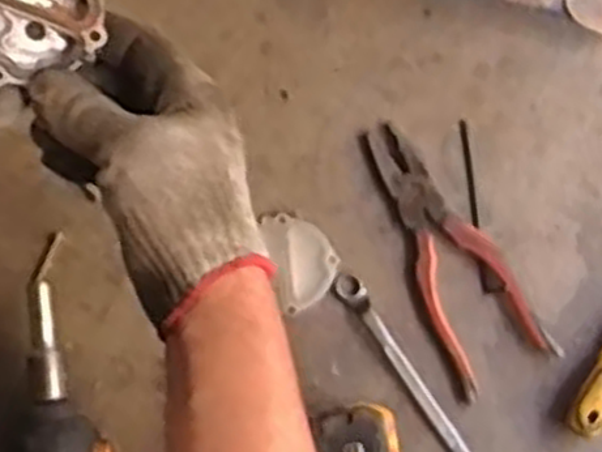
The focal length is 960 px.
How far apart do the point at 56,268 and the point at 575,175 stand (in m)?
0.363

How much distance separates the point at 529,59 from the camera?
669 mm

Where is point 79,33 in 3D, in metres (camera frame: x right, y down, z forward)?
(-0.094, -0.084, 0.442)

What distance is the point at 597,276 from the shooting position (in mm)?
639

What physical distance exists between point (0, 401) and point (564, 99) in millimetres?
444

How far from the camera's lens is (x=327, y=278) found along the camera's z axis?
2.154 feet

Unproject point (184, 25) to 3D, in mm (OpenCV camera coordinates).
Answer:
(-81, -148, 735)

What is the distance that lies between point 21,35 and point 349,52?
0.296m

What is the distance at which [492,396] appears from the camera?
2.082 ft

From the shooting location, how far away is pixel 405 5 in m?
0.693

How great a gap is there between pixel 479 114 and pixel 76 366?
331mm

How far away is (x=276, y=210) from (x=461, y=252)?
136mm

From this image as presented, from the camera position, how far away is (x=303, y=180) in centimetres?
69.2

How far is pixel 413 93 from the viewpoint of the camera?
0.679 metres

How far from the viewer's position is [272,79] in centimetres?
69.9

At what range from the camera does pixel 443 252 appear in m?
0.647

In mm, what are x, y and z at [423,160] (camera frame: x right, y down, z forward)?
(89, -47, 670)
